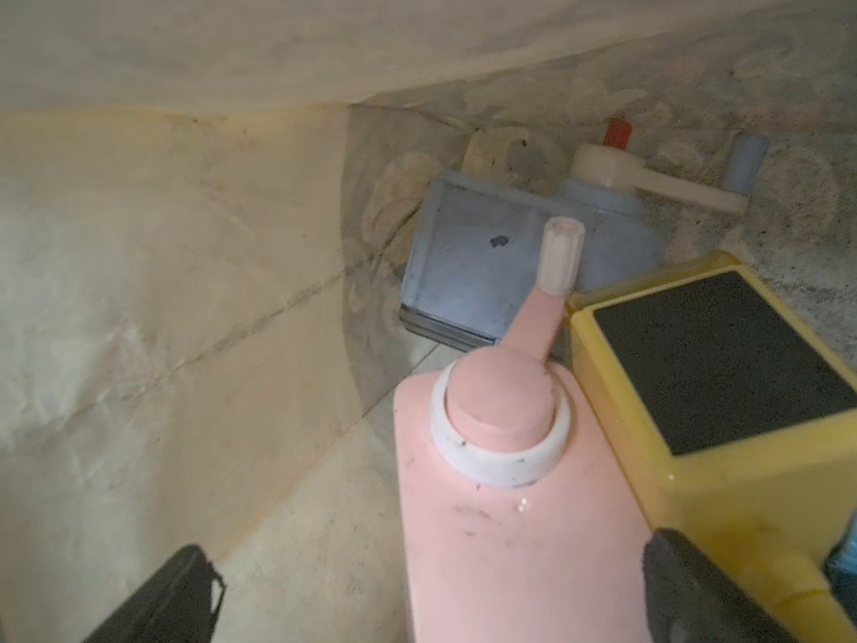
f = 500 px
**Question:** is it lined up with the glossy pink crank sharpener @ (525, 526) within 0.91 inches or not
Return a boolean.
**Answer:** False

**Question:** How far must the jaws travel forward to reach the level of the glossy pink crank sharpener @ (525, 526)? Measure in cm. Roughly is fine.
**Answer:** The glossy pink crank sharpener @ (525, 526): 2 centimetres.

